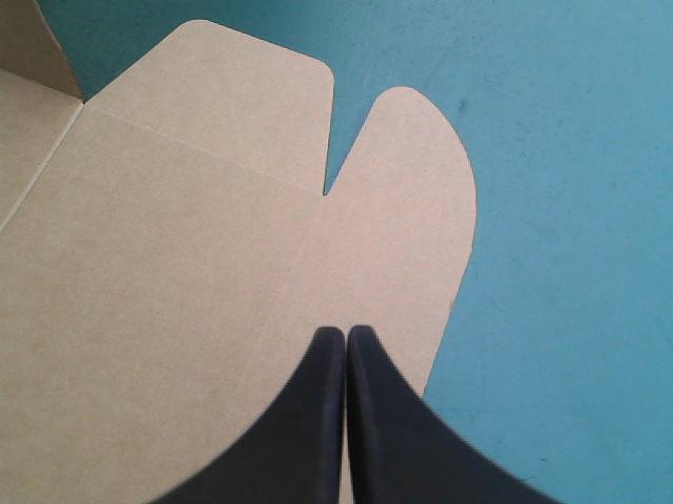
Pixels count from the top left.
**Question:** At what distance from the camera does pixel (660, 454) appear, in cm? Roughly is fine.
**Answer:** roughly 29 centimeters

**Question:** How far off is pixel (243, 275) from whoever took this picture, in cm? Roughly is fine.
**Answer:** roughly 32 centimeters

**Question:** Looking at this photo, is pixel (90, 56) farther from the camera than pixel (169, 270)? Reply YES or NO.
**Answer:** YES

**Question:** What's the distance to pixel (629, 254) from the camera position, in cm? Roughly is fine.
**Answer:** roughly 33 centimeters

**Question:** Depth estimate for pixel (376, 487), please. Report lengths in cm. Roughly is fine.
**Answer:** roughly 6 centimeters

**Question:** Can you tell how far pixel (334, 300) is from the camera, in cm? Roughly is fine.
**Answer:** roughly 32 centimeters

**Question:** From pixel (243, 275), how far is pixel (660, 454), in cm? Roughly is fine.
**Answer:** roughly 26 centimeters

